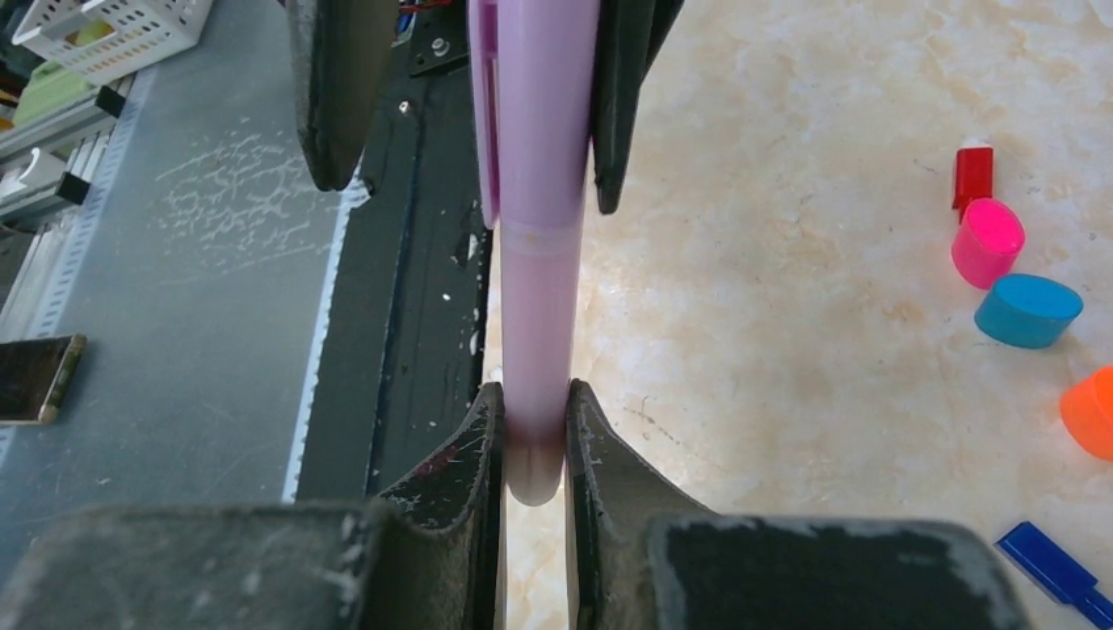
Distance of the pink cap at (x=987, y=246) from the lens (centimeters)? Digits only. 20.9
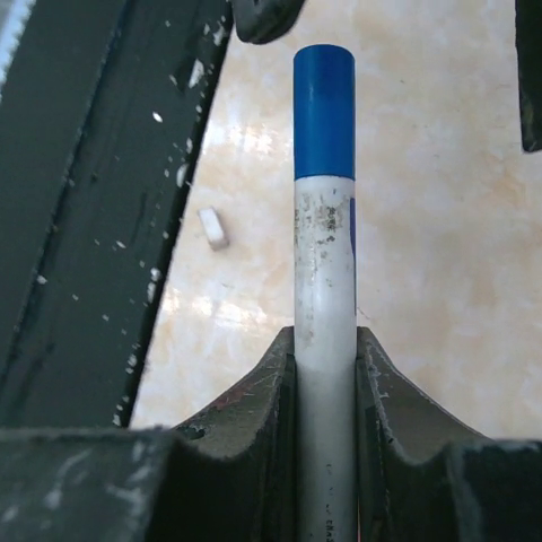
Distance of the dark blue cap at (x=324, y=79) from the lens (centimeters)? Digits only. 11.3
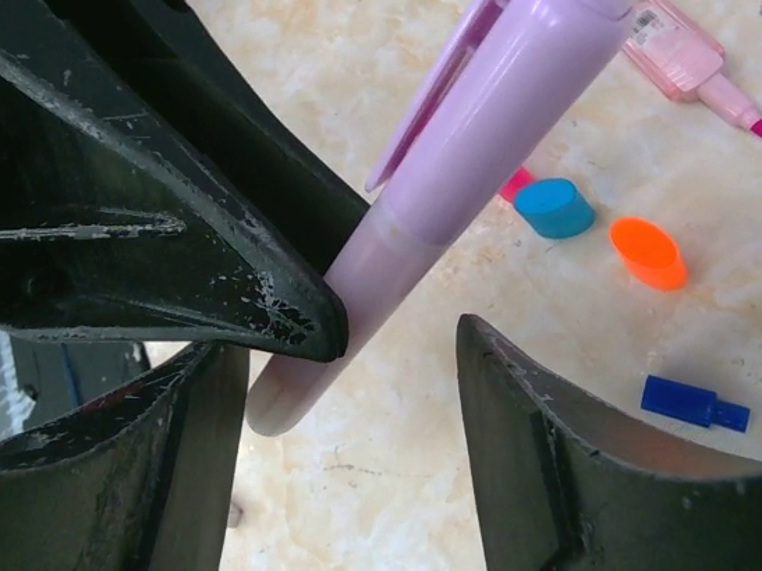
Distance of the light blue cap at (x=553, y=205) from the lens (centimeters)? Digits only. 23.7
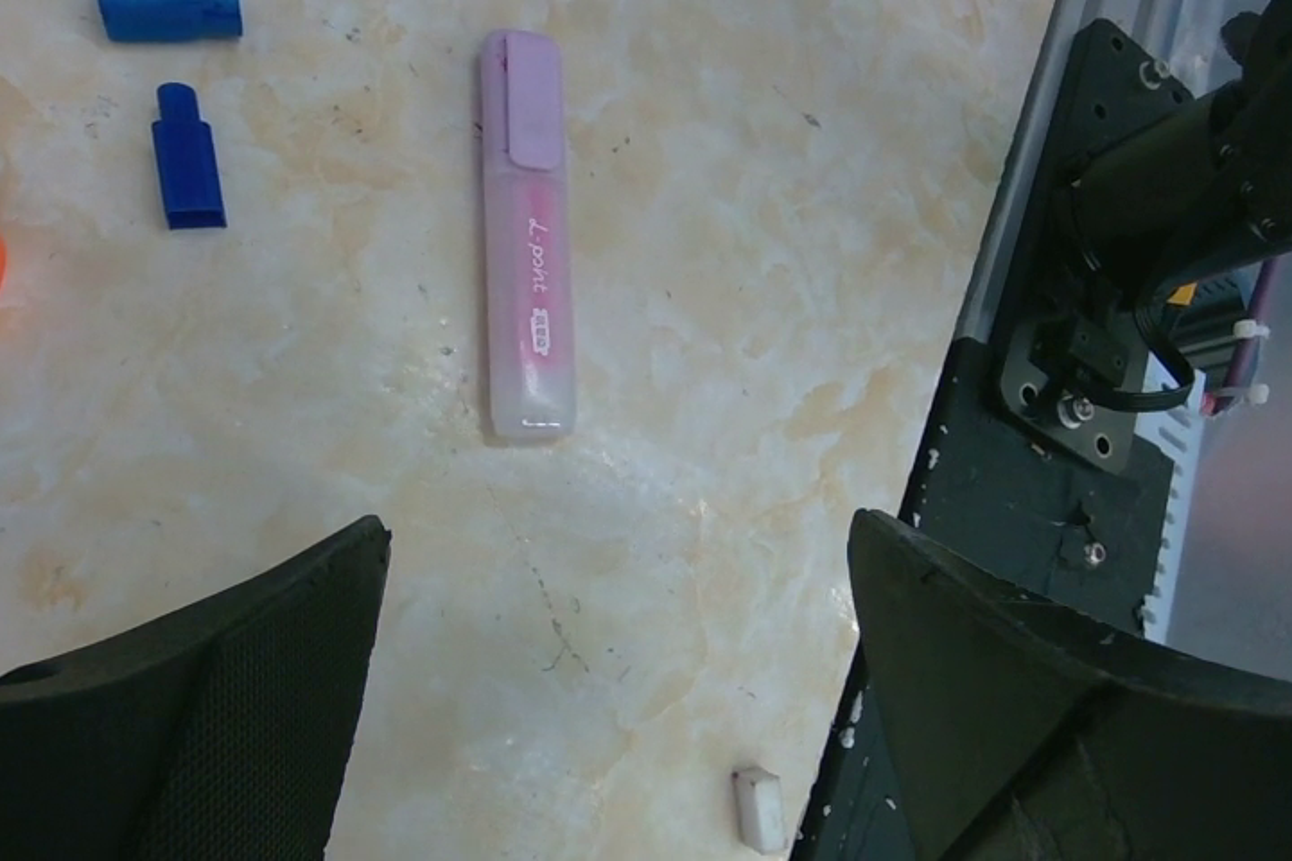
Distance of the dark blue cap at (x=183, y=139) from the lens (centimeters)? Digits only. 18.4
